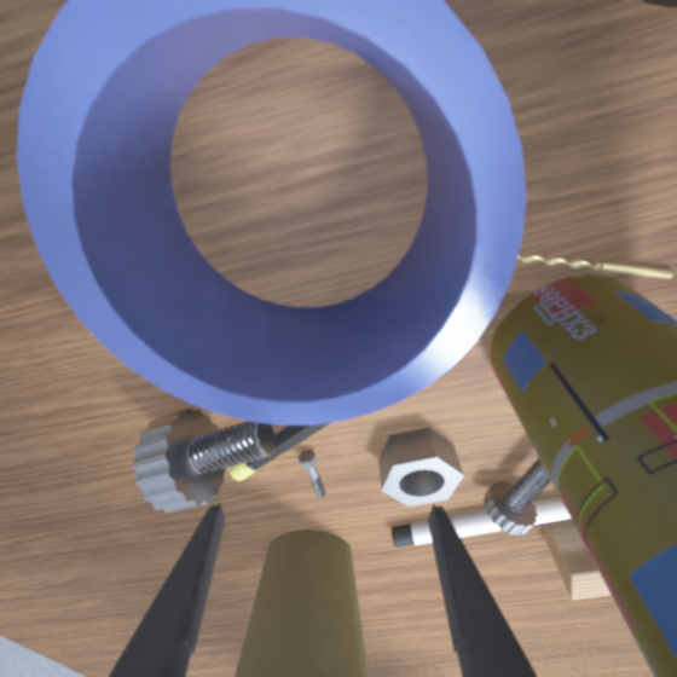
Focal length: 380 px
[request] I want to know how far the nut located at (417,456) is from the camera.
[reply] 160 mm.
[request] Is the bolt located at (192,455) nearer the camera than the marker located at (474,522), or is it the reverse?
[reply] The bolt.
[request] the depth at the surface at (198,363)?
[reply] 95 mm.
